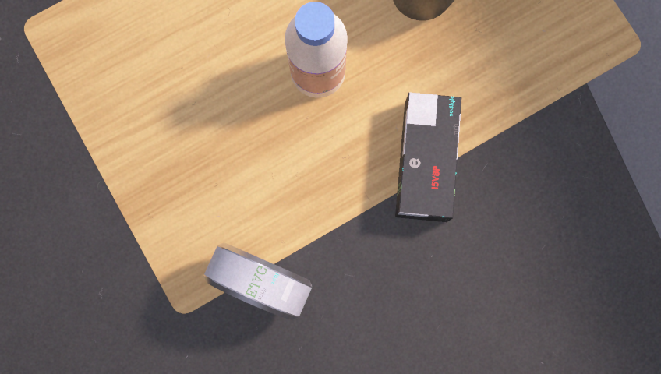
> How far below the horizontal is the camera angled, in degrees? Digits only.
82
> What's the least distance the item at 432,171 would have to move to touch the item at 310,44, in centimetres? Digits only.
5.9
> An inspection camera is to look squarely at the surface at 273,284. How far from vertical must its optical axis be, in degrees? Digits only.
22
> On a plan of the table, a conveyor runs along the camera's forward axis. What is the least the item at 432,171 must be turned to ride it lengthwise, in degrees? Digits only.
6
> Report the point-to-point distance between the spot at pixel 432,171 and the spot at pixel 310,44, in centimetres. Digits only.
15.2
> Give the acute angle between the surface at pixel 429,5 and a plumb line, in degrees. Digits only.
6
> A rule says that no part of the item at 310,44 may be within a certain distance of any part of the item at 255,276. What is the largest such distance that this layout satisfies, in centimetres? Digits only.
15.2
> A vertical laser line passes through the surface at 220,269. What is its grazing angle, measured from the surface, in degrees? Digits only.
49
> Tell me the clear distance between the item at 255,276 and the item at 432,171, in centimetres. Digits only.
9.3
